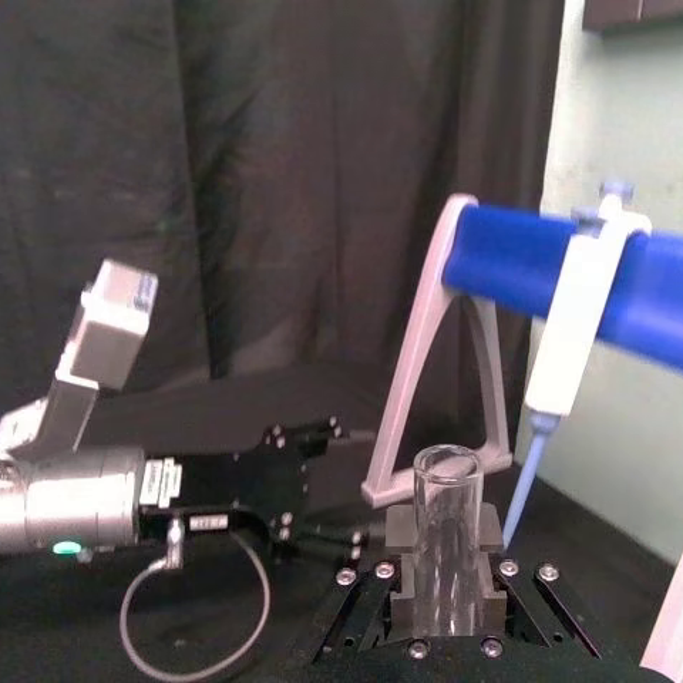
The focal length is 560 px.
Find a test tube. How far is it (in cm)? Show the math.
Pixel: (451, 520)
Endpoints: (418, 541), (479, 541)
Size in the image = 479 - 418 = 61 px
Real size: about 1.5 cm
Depth = focal length * real size / size in the image = 560 * 1.5 / 61 = 13.8 cm
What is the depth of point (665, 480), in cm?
79.4
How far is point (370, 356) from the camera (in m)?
0.884
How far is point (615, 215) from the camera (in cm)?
31.9
